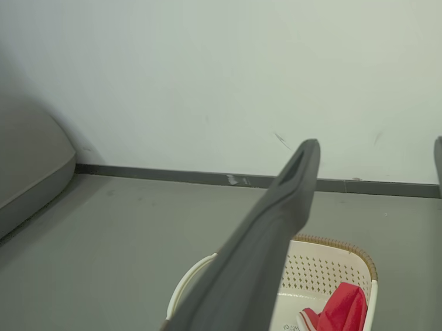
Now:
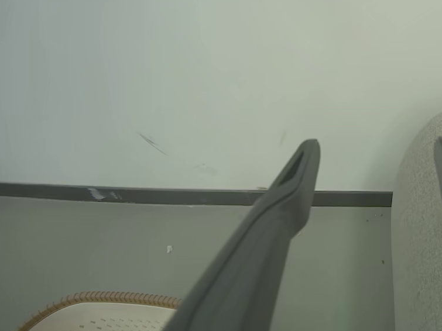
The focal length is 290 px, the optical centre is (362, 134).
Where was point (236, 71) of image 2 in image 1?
[353, 87]
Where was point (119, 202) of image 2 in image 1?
[247, 187]
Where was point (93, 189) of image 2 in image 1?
[230, 176]
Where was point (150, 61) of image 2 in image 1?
[294, 81]
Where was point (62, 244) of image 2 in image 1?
[211, 214]
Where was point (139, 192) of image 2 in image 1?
[264, 180]
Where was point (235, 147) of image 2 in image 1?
[342, 145]
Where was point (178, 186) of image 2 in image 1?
hidden
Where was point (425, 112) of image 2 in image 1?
out of view
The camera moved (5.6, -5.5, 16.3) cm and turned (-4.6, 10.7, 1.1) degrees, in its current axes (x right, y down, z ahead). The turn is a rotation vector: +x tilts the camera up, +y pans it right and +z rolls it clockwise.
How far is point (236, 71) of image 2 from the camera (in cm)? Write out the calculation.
Same point in image 1: (353, 87)
Lens distortion: small
Corrected for the turn = (353, 87) rotated by (4.6, -10.7, -1.1) degrees = (296, 62)
Disparity in x = 296 - 236 = 60 px
Pixels from centre = 296 - 362 = -66 px
Depth = (focal length × move right - pixels from centre × move ahead) / disparity = (290 × 5.6 - (-66) × 16.3) / 60 = (1624 - (-1075.8)) / 60 = 2699.8 / 60 = 45.0 cm
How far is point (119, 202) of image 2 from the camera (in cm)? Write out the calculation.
Same point in image 1: (247, 187)
Lens distortion: too large to triangulate
Depth ≈ 65.0 cm
